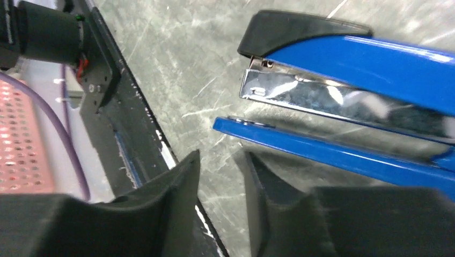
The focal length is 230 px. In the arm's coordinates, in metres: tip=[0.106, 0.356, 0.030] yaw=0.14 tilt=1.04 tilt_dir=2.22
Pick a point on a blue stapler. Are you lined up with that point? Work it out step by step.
Blue stapler: pixel (335, 73)
Spot straight below the gripper: (239, 153)
Gap right in the image ≈ 0.070 m
Gap up in the image ≈ 0.043 m
Image right, in the arm's axes = (cos(yaw), sin(yaw)) = (cos(0.14), sin(0.14)) = (0.990, 0.140)
Image up, in the arm's axes = (-sin(yaw), cos(yaw)) = (-0.140, 0.990)
Move = gap right * image right + gap up * image up = 0.070 * (0.990, 0.140) + 0.043 * (-0.140, 0.990) = (0.063, 0.052) m
Goal = tip + move = (0.106, 0.356) + (0.063, 0.052) = (0.169, 0.408) m
Length of the move = sqrt(0.063^2 + 0.052^2) = 0.082 m
Lined up (within 0.02 m)? 0.082 >= 0.02, so no
